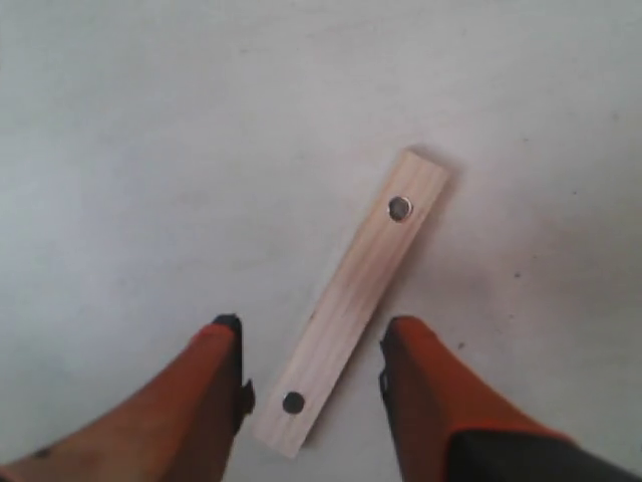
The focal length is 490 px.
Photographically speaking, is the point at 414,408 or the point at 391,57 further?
the point at 391,57

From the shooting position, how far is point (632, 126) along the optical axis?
0.158 meters

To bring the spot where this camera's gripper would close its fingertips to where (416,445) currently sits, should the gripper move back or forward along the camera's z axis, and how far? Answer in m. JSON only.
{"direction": "back", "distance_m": 0.027}

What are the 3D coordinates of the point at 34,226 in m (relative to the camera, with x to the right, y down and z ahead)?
(-0.100, 0.002, 0.176)

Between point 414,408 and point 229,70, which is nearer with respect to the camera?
point 414,408

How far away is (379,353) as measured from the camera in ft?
0.561

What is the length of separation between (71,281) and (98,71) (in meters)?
0.074

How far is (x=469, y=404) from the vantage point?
8.0cm

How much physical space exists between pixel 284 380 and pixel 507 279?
82 millimetres

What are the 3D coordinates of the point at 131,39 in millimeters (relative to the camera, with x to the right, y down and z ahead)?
(-63, -61, 169)

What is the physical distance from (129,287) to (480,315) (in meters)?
0.121

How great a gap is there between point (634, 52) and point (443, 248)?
85mm

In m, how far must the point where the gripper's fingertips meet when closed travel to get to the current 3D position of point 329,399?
0.062

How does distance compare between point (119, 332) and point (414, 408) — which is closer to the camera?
point (414, 408)

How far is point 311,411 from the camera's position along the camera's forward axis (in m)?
0.168

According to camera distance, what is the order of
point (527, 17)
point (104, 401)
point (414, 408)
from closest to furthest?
point (414, 408)
point (527, 17)
point (104, 401)

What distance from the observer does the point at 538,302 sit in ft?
0.541

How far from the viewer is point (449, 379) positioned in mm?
87

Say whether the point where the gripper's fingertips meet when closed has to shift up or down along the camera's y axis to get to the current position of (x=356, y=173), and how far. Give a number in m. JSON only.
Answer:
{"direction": "up", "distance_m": 0.048}

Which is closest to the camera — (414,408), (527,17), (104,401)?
(414,408)

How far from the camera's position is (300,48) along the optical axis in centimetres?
16.4

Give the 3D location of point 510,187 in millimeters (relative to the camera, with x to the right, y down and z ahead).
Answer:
(62, -11, 163)

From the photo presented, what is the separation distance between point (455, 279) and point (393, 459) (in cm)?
6.7

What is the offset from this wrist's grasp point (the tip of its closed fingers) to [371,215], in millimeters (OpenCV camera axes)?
(18, -34, 42)

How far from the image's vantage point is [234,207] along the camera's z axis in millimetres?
170

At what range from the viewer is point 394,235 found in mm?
162

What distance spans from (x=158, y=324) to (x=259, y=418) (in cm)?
4.8
